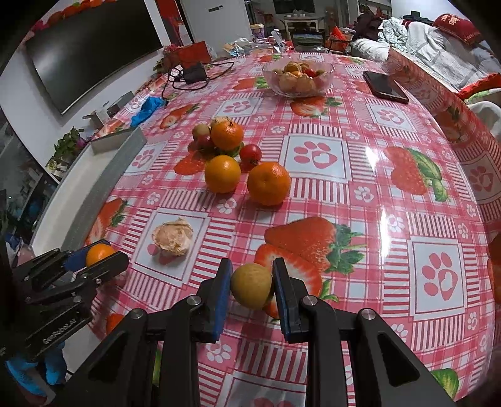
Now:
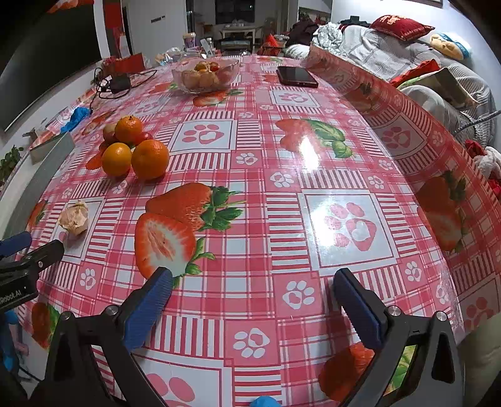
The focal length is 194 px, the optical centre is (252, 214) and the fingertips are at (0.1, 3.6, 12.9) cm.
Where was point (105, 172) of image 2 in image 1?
[208, 185]
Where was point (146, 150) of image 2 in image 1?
[268, 175]
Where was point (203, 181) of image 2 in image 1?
[326, 216]
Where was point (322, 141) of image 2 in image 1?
[424, 179]
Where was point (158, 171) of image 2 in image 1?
[280, 199]
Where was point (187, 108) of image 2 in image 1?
[287, 115]
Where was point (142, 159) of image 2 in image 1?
[265, 185]
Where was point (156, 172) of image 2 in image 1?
[277, 200]
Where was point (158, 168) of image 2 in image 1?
[280, 197]
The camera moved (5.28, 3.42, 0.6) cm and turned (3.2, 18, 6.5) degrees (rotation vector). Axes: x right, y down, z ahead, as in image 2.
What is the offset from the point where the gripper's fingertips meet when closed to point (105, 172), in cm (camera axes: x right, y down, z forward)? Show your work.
Match in image 1: (208, 185)
Lens distortion: too large to triangulate
Depth by eye ≈ 15.0 cm
Right of the camera ≈ -14.7 cm
Down from the camera ≈ -4.2 cm
From the fingertips = (right, down, depth) − fingertips = (-14.7, -4.2, 15.0) − (0.1, 3.6, 12.9) = (-14.8, -7.8, 2.1) cm
Is that point where the fingertips would close? no
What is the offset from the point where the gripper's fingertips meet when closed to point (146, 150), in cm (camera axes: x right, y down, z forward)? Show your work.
Match in image 1: (268, 175)
Lens distortion: too large to triangulate
Depth by eye ≈ 13.8 cm
Right of the camera ≈ -8.9 cm
Down from the camera ≈ -5.3 cm
From the fingertips = (right, down, depth) − fingertips = (-8.9, -5.3, 13.8) − (0.1, 3.6, 12.9) = (-9.0, -8.9, 0.9) cm
Is that point where the fingertips would close? no
